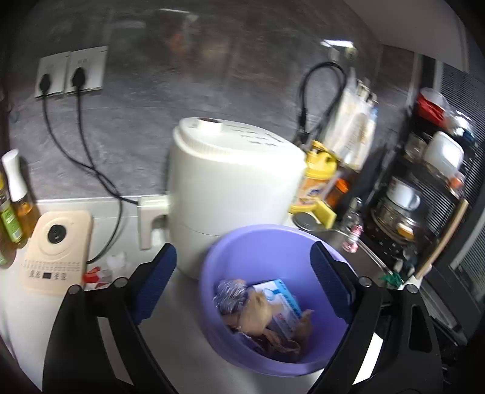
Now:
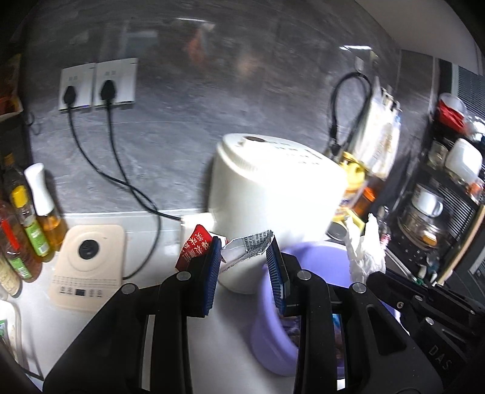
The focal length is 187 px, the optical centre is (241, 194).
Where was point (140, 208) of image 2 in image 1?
[106, 194]
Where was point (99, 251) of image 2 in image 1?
[66, 235]
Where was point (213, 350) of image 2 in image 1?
[169, 337]
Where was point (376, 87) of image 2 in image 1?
[351, 78]
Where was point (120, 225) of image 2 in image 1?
[88, 211]
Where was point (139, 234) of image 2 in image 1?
[105, 220]
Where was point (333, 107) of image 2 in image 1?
[303, 96]
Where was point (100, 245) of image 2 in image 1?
[67, 230]
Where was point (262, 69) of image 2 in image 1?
[228, 55]
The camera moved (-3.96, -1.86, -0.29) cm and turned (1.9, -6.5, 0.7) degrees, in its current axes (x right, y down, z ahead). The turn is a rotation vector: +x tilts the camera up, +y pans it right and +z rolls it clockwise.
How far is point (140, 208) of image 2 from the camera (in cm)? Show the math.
Match in image 1: (106, 194)
Lens distortion: too large to triangulate
Depth by eye ≈ 39.6 cm
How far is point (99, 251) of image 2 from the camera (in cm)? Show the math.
Match in image 1: (66, 235)
Lens distortion: too large to triangulate
Depth by eye ≈ 29.6 cm
